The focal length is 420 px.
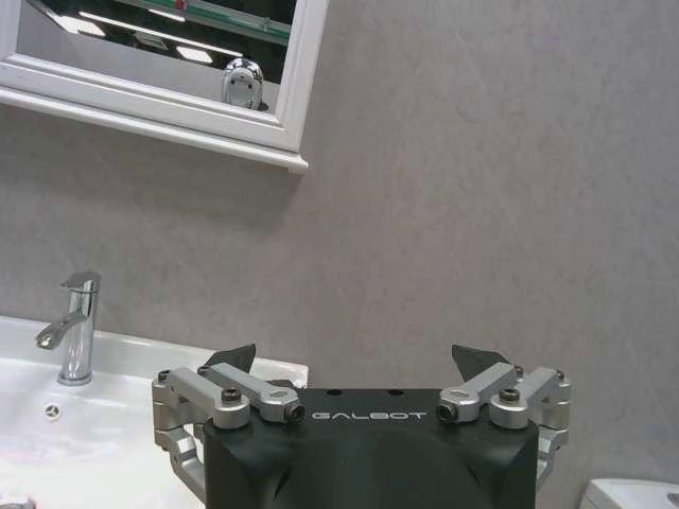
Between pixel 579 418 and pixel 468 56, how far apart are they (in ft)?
2.571

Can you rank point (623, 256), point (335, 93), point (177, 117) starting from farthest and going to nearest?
point (623, 256), point (335, 93), point (177, 117)

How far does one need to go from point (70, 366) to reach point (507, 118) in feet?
2.957

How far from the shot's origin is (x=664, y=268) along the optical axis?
86.0 centimetres

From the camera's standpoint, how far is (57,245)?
0.733 meters

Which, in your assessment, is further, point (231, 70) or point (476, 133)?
point (476, 133)

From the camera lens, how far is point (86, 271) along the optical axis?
2.439 ft

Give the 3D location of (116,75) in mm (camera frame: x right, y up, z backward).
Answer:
(-338, 284, -640)

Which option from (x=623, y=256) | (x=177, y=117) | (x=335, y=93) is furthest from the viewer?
(x=623, y=256)

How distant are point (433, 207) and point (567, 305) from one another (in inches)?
13.98

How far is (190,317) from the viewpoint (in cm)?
77.8

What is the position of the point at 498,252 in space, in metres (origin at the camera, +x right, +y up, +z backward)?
(0.328, 0.009, -0.819)

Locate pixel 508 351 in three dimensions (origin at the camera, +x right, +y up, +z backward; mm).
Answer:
(361, -194, -845)

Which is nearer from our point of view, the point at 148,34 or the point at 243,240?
the point at 148,34

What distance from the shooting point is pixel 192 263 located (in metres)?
0.763

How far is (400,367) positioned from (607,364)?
45.0 centimetres

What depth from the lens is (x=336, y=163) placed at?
0.767 meters

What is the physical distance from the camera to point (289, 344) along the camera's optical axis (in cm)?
80.8

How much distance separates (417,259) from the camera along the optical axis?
0.806m

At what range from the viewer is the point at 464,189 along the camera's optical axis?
79.6cm

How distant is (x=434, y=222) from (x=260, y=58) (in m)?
0.424

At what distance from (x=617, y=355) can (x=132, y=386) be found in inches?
38.40

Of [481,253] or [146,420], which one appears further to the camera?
[481,253]
